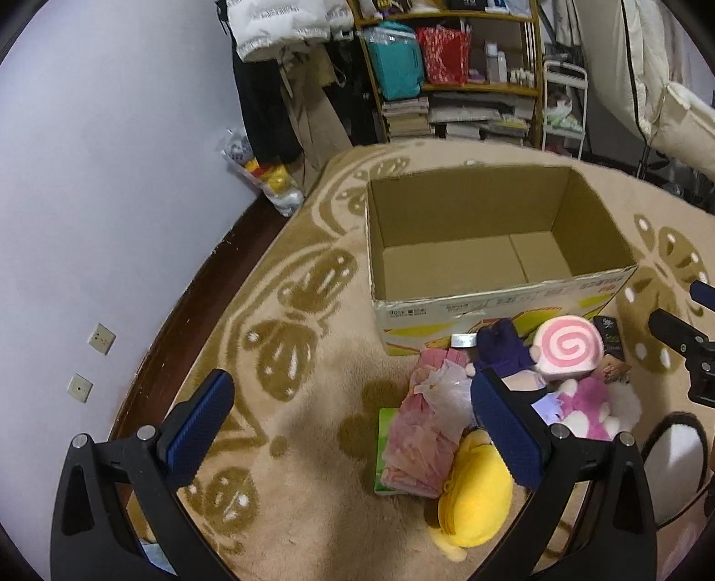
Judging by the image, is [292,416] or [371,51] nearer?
[292,416]

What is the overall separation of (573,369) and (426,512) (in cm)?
17.4

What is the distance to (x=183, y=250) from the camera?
0.957m

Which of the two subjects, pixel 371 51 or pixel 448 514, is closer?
pixel 448 514

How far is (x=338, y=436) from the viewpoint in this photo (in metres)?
0.238

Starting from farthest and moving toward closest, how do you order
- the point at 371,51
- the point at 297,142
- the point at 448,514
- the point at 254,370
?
the point at 297,142
the point at 371,51
the point at 254,370
the point at 448,514

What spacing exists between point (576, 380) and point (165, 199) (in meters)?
1.190

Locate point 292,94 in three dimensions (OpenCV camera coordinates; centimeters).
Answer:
(-24.4, -74.0, 85.3)

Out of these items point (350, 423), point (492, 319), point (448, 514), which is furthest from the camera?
point (350, 423)

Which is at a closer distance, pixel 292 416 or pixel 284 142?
pixel 292 416

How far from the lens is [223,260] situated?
1.138 meters

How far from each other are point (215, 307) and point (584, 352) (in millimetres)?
1191

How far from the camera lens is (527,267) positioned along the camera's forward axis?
0.972 ft

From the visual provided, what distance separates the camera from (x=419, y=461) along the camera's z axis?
0.532 ft

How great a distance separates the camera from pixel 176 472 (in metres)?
0.053

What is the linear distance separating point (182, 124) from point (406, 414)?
1.176m

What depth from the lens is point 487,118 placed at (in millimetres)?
914

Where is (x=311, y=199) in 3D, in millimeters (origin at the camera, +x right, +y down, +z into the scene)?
(-89, -178, 525)

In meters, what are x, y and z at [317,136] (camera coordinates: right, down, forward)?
(-0.165, -0.645, 1.040)

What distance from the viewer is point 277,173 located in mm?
1076

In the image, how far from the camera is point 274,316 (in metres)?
0.345

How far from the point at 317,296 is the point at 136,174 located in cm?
89.0

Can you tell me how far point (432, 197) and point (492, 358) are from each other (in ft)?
0.576
